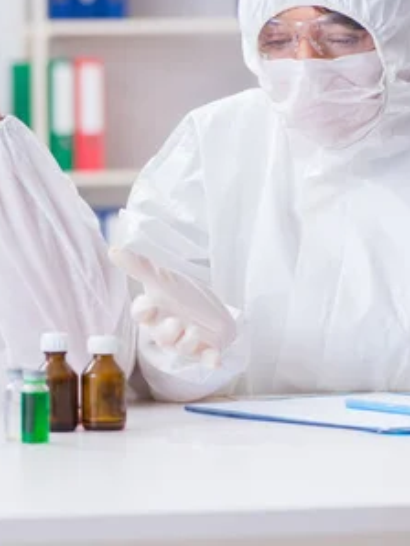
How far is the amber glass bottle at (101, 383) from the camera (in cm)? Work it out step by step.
Opposite edges: (103, 335), (103, 431)
True size: about 10.6 cm
Size in the image = 431 - 335 = 96 px
Focal length: about 2530 px
Distance from the camera = focal length * true size / size in the image = 2530 * 10.6 / 96 = 279.4 cm
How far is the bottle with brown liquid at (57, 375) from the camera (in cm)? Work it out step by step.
Opposite edges: (55, 332), (68, 432)
True size: about 11.1 cm
Size in the image = sqrt((68 - 55)^2 + (432 - 332)^2) = 101 px
Distance from the camera = focal length * true size / size in the image = 2530 * 11.1 / 101 = 278.0 cm
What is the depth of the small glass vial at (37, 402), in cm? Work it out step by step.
Opposite edges: (35, 370), (35, 443)
True size: about 7.8 cm
Size in the image = 443 - 370 = 73 px
Distance from the camera = focal length * true size / size in the image = 2530 * 7.8 / 73 = 270.3 cm
